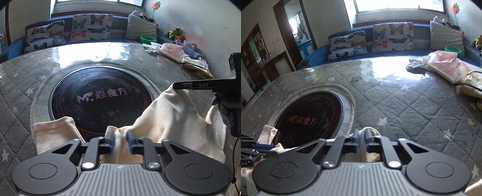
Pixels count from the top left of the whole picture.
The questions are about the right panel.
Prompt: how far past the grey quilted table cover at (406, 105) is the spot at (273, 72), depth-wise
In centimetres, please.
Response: 194.7 centimeters.

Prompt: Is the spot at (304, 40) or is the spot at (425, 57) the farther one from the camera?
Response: The spot at (304, 40).

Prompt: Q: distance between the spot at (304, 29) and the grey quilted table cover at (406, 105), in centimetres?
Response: 458.5 centimeters.

